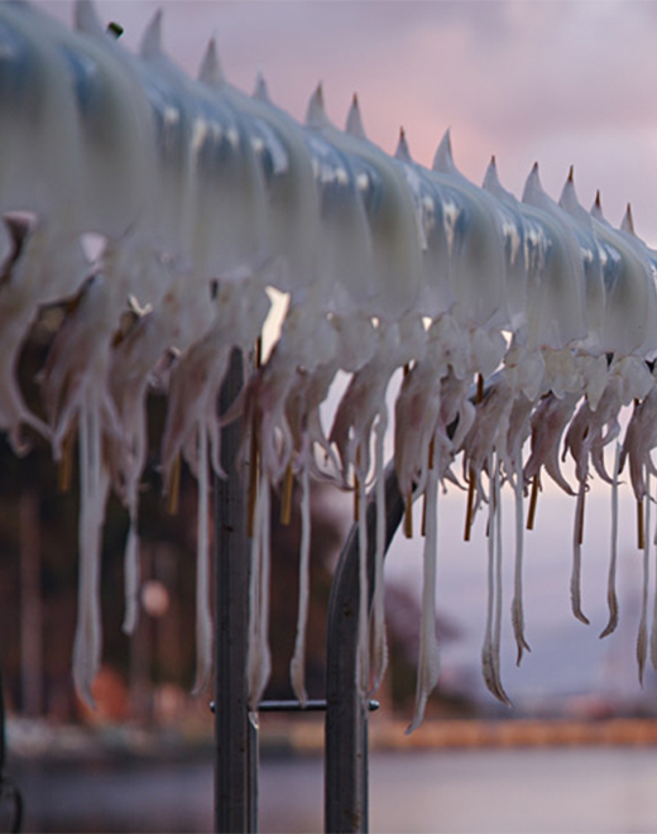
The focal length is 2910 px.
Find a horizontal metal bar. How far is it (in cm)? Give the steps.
Location: (298, 707)
Edge pixels: (210, 707), (379, 705)
Apparent span = √((379 - 210)² + (707 - 705)²) = 169 px
True span ≈ 13.3 cm
Depth = focal length × true span / apparent span = 2910 × 13.3 / 169 = 229.0 cm
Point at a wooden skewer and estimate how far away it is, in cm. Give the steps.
Location: (287, 497)
Edge pixels: (284, 526), (289, 464)
Apparent span = √((289 - 284)² + (526 - 464)²) = 62 px
True span ≈ 4.0 cm
Depth = focal length × true span / apparent span = 2910 × 4.0 / 62 = 187.7 cm
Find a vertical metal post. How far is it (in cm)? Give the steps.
Location: (230, 634)
Edge pixels: (230, 832), (234, 350)
Apparent span = √((234 - 230)² + (832 - 350)²) = 482 px
True span ≈ 37.6 cm
Depth = focal length × true span / apparent span = 2910 × 37.6 / 482 = 227.0 cm
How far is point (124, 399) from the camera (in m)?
1.800
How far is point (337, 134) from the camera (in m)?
1.918
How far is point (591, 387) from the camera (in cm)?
221.7
